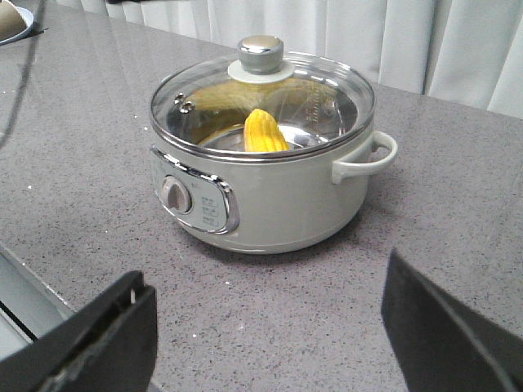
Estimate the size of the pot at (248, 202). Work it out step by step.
Real size: about 24.2 cm
Edge pixels: (160, 200), (373, 95)
Apparent size = sqrt((373 - 160)^2 + (200 - 95)^2) = 237 px
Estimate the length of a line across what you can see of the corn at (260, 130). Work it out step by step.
Real size: about 4.4 cm
Edge pixels: (243, 130), (279, 130)
Apparent size = 279 - 243 = 36 px
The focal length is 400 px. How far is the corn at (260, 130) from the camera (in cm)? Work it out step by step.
Distance from the camera = focal length * real size / apparent size = 400 * 4.4 / 36 = 48.9 cm
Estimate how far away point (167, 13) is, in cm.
102.6
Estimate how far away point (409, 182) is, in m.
0.530
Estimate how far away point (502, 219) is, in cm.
47.0
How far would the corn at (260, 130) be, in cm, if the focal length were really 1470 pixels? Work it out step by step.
Distance from the camera = focal length * real size / apparent size = 1470 * 4.4 / 36 = 179.7 cm
